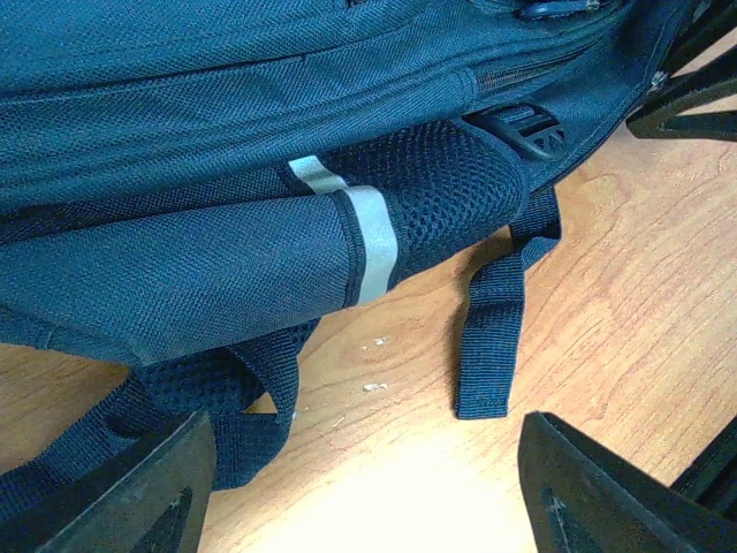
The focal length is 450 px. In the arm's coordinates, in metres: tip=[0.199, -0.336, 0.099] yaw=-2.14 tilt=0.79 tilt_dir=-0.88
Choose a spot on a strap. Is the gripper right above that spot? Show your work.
Strap: pixel (489, 334)
Going straight down, the gripper lands at: (301, 434)
Gap right in the image ≈ 0.077 m
Gap up in the image ≈ 0.041 m
Image right, in the arm's axes = (cos(yaw), sin(yaw)) = (cos(-2.14), sin(-2.14)) = (-0.539, -0.842)
Image up, in the arm's axes = (-sin(yaw), cos(yaw)) = (0.842, -0.539)
Move = gap right × image right + gap up × image up = 0.077 × (-0.539, -0.842) + 0.041 × (0.842, -0.539) = (-0.007, -0.087) m
Goal = tip + move = (0.199, -0.336) + (-0.007, -0.087) = (0.192, -0.423) m
Length of the move = √((-0.007)² + (-0.087)²) = 0.087 m
Lined up (within 0.02 m)? 0.087 ≥ 0.02, so no
